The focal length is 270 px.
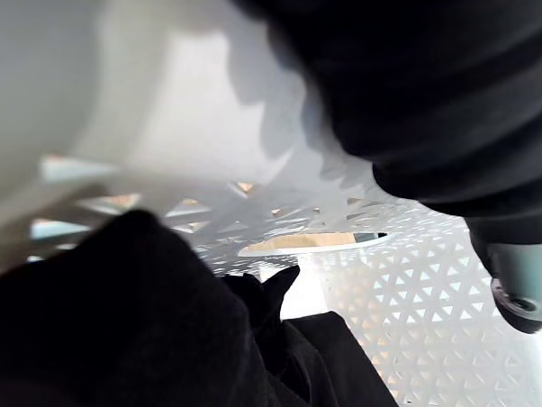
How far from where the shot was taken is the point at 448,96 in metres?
0.043

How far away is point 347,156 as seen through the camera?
0.075 metres

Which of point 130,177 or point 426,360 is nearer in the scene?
point 130,177

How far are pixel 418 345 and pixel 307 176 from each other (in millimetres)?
181

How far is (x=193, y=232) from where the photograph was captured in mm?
91

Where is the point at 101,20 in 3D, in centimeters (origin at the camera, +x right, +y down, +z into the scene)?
(-1.7, -1.9, 2.9)

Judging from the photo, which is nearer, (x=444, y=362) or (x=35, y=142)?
(x=35, y=142)

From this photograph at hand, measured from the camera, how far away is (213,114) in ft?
0.163

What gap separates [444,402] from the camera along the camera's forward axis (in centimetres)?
17.8

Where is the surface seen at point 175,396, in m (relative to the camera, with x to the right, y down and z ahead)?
(-0.017, 0.034, 0.048)

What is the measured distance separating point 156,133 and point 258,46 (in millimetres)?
23

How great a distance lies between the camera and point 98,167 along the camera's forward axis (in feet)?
0.169

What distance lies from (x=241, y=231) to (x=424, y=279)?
5.92 inches

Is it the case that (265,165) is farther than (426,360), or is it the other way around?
(426,360)

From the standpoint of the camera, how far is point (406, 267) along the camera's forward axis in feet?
0.640

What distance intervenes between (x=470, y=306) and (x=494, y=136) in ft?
0.633

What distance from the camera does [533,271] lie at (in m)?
0.089
